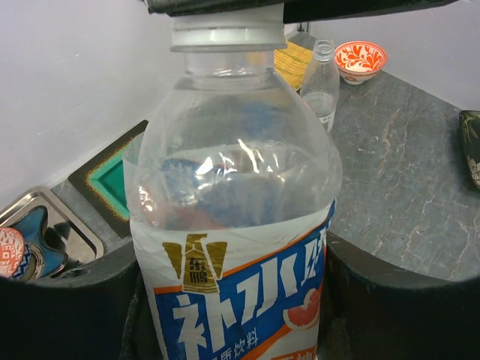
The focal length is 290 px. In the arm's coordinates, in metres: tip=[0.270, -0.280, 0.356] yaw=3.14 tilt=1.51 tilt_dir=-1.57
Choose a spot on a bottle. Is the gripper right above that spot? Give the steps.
Bottle: pixel (320, 85)
Spot straight below the gripper: (241, 217)
Gap right in the picture ≈ 0.104 m
Gap up in the picture ≈ 0.315 m
Picture right, in the arm's axes = (cos(yaw), sin(yaw)) = (cos(3.14), sin(3.14)) = (-1.000, 0.002)
Picture up, in the arm's axes = (-sin(yaw), cos(yaw)) = (-0.002, -1.000)
Move = gap right × picture right + gap up × picture up = 0.104 × (-1.000, 0.002) + 0.315 × (-0.002, -1.000) = (-0.105, -0.315) m
New position = tip + move = (0.270, -0.280) + (-0.105, -0.315) = (0.165, -0.595) m
Length of the move = √((-0.105)² + (-0.315)²) = 0.332 m
Lined up (within 0.02 m)? 0.332 ≥ 0.02, so no
